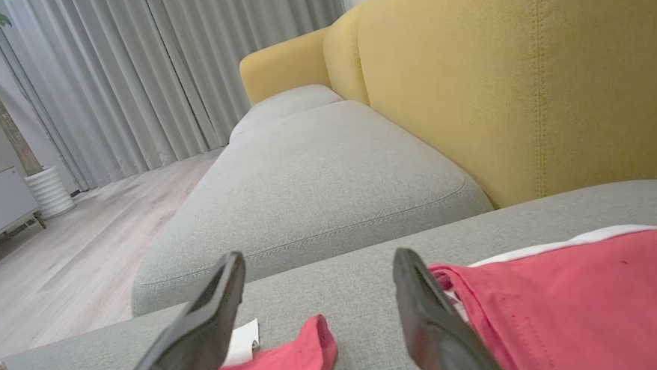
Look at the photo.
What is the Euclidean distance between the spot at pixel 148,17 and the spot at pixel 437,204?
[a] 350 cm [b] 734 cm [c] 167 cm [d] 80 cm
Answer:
[a]
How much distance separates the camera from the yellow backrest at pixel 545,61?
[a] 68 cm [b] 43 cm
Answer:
[b]
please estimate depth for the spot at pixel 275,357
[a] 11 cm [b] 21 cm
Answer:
[b]
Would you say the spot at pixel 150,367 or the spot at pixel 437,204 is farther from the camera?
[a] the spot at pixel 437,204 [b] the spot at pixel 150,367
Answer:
[a]
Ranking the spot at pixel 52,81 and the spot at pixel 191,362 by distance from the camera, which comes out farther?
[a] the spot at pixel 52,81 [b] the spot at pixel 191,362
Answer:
[a]
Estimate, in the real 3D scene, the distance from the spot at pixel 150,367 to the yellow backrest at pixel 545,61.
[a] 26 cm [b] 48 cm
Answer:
[b]
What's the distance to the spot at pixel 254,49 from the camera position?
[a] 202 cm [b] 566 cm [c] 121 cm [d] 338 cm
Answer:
[d]
